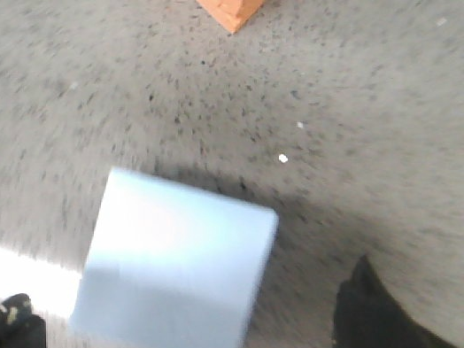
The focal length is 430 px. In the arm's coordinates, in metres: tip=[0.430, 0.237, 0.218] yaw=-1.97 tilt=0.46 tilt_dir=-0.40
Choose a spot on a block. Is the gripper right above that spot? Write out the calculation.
Block: at (175, 274)
Going straight down, the gripper lands at: (188, 306)
Gap right in the image ≈ -0.004 m
Gap up in the image ≈ 0.010 m
Image right, in the arm's axes = (cos(yaw), sin(yaw)) = (cos(-1.97), sin(-1.97)) = (-0.389, -0.921)
Image up, in the arm's axes = (-sin(yaw), cos(yaw)) = (0.921, -0.389)
Move = gap right · image right + gap up · image up = -0.004 · (-0.389, -0.921) + 0.010 · (0.921, -0.389) = (0.011, 0.000) m
New position = tip + move = (0.430, 0.237) + (0.011, 0.000) = (0.441, 0.237) m
Distance to move = √(0.011² + 0.000²) = 0.011 m
Lined up (within 0.02 m)? 0.011 < 0.02, so yes
